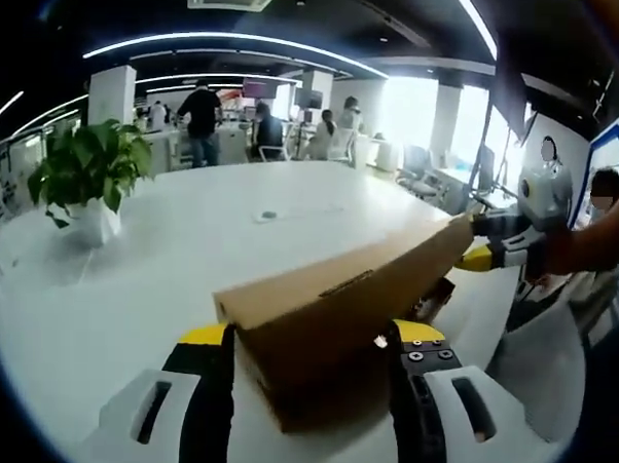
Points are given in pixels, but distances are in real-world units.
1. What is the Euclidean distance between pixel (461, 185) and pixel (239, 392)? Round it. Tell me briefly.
The distance is about 2.4 m.
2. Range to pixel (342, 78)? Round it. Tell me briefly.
I'd estimate 5.6 m.
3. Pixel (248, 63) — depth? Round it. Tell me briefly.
It's roughly 4.6 m from the lens.
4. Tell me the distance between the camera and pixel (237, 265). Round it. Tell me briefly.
It's 0.4 m away.
